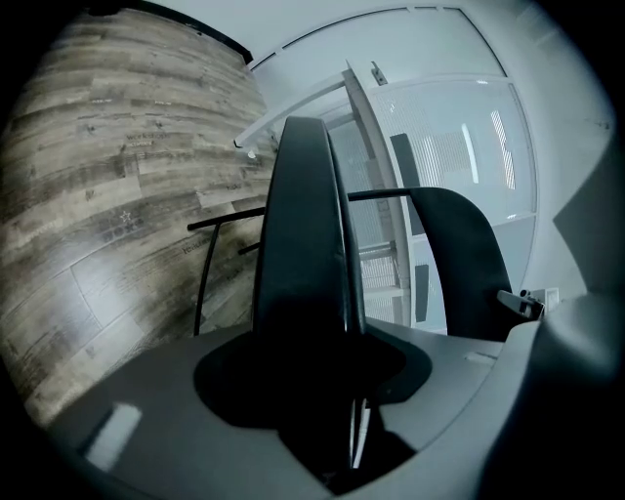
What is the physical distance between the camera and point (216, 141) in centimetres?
60.8

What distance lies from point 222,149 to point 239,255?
591mm

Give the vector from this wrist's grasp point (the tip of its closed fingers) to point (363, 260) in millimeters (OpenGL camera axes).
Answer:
(485, -52, -1210)

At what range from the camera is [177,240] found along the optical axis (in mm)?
430

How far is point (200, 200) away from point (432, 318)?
7.636ft

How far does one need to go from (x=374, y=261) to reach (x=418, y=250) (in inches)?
16.05

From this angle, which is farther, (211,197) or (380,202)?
(380,202)

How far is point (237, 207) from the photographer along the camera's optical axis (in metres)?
0.713

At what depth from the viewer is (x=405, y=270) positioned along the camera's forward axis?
2.248 ft

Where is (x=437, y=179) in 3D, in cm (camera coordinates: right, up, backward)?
(97.5, 54.1, -86.6)

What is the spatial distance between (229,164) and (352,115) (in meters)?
0.932

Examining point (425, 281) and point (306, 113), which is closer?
point (306, 113)

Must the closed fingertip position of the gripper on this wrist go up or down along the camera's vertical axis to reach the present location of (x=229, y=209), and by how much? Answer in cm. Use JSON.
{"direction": "up", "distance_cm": 25.1}

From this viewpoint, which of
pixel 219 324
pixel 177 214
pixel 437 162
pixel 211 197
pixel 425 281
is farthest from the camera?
pixel 425 281

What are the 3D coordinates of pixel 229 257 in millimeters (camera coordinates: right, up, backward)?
(-372, -38, -628)

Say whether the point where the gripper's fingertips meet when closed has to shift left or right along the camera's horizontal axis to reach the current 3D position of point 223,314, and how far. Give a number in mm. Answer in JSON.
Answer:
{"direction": "left", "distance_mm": 377}

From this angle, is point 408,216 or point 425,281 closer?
point 408,216

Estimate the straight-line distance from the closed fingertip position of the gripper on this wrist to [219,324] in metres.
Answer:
0.612

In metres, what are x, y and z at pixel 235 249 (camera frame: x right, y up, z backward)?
(-0.362, -0.002, -0.666)

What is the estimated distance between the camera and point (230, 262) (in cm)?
62.9

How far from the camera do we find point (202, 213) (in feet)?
1.762

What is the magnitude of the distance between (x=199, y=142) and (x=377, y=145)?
82.4cm

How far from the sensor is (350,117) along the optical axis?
86.0cm

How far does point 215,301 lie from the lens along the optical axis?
52.3 cm

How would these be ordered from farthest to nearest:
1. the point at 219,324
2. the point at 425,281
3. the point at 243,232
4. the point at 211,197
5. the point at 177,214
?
the point at 425,281 > the point at 243,232 > the point at 211,197 > the point at 219,324 > the point at 177,214

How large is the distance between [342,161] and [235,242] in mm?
986

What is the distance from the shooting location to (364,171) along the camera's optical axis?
101.8 cm
